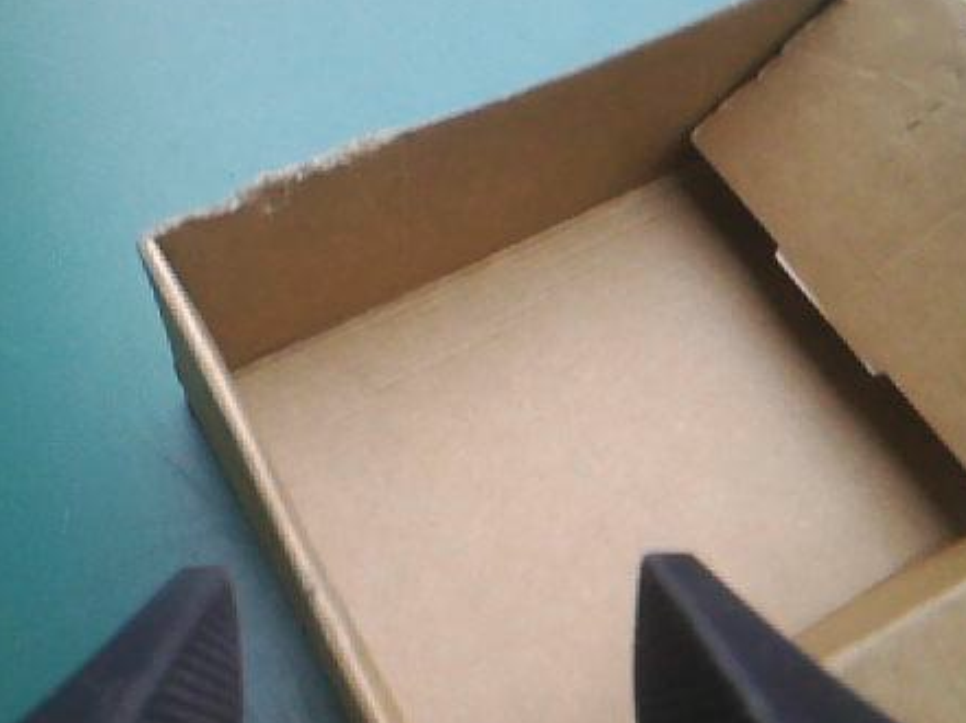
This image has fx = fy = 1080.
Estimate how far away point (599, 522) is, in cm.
38.1
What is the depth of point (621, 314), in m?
0.421
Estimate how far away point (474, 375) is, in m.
0.406
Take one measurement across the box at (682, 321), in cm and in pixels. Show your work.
Real size: about 19.4 cm
Edge pixels: (556, 78), (872, 687)
Apparent size = sqrt((872 - 556)^2 + (687 - 78)^2) = 686 px
